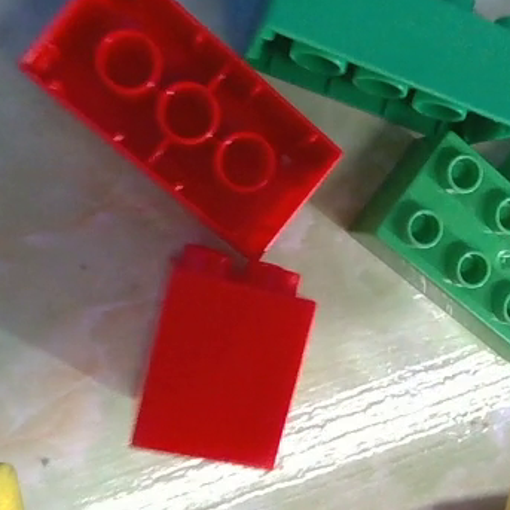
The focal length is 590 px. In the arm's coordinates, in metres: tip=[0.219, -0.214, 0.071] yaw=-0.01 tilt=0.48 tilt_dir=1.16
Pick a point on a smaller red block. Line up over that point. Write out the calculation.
Smaller red block: at (223, 356)
Where the gripper would land: (236, 407)
Offset right in the picture ≈ -0.003 m
Offset up in the picture ≈ 0.012 m
Picture right, in the arm's axes = (cos(yaw), sin(yaw)) = (cos(-0.01), sin(-0.01)) = (1.000, -0.010)
Picture up, in the arm's axes = (-sin(yaw), cos(yaw)) = (0.010, 1.000)
Move = offset right * picture right + offset up * picture up = -0.003 * (1.000, -0.010) + 0.012 * (0.010, 1.000) = (-0.003, 0.012) m
Target = tip + move = (0.219, -0.214) + (-0.003, 0.012) = (0.216, -0.202) m
Distance to move = sqrt((-0.003)^2 + 0.012^2) = 0.012 m
Lined up already (within 0.02 m)? 0.012 < 0.02, so yes
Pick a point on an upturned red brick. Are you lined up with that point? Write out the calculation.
Upturned red brick: at (182, 100)
Where the gripper would land: (236, 407)
Offset right in the picture ≈ -0.012 m
Offset up in the picture ≈ 0.065 m
Picture right, in the arm's axes = (cos(yaw), sin(yaw)) = (cos(-0.01), sin(-0.01)) = (1.000, -0.010)
Picture up, in the arm's axes = (-sin(yaw), cos(yaw)) = (0.010, 1.000)
Move = offset right * picture right + offset up * picture up = -0.012 * (1.000, -0.010) + 0.065 * (0.010, 1.000) = (-0.011, 0.065) m
Target = tip + move = (0.219, -0.214) + (-0.011, 0.065) = (0.208, -0.149) m
Distance to move = sqrt((-0.011)^2 + 0.065^2) = 0.066 m
Lined up (within 0.02 m)? 0.066 >= 0.02, so no
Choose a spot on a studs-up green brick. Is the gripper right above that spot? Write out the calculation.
Studs-up green brick: at (501, 253)
Where the gripper would land: (236, 407)
Offset right in the picture ≈ 0.067 m
Offset up in the picture ≈ 0.033 m
Picture right, in the arm's axes = (cos(yaw), sin(yaw)) = (cos(-0.01), sin(-0.01)) = (1.000, -0.010)
Picture up, in the arm's axes = (-sin(yaw), cos(yaw)) = (0.010, 1.000)
Move = offset right * picture right + offset up * picture up = 0.067 * (1.000, -0.010) + 0.033 * (0.010, 1.000) = (0.067, 0.032) m
Target = tip + move = (0.219, -0.214) + (0.067, 0.032) = (0.286, -0.182) m
Distance to move = sqrt(0.067^2 + 0.032^2) = 0.074 m
Lined up (within 0.02 m)? 0.074 >= 0.02, so no
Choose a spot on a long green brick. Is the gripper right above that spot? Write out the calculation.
Long green brick: at (402, 37)
Where the gripper would land: (236, 407)
Offset right in the picture ≈ 0.033 m
Offset up in the picture ≈ 0.078 m
Picture right, in the arm's axes = (cos(yaw), sin(yaw)) = (cos(-0.01), sin(-0.01)) = (1.000, -0.010)
Picture up, in the arm's axes = (-sin(yaw), cos(yaw)) = (0.010, 1.000)
Move = offset right * picture right + offset up * picture up = 0.033 * (1.000, -0.010) + 0.078 * (0.010, 1.000) = (0.034, 0.078) m
Target = tip + move = (0.219, -0.214) + (0.034, 0.078) = (0.253, -0.136) m
Distance to move = sqrt(0.034^2 + 0.078^2) = 0.085 m
Lined up (within 0.02 m)? 0.085 >= 0.02, so no
